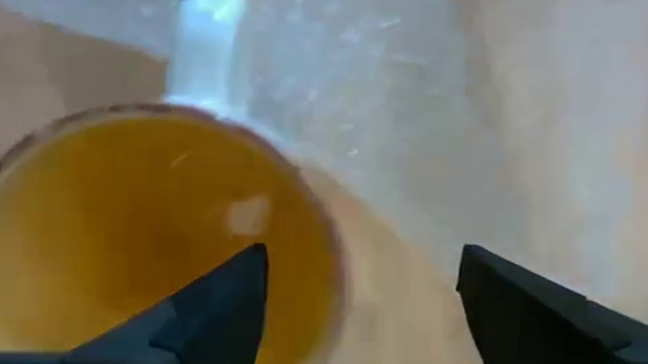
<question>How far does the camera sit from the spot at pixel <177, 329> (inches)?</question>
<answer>About 2.5in from the camera.</answer>
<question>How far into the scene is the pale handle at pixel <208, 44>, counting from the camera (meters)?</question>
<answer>Approximately 0.174m.</answer>
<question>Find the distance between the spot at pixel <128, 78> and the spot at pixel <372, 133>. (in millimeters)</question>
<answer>It comes to 103mm.</answer>
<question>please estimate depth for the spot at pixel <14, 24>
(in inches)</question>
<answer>6.5in or so.</answer>
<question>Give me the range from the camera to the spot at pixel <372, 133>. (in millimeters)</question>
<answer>I'd estimate 190mm.</answer>
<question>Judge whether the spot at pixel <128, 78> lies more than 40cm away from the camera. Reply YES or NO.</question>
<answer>NO</answer>
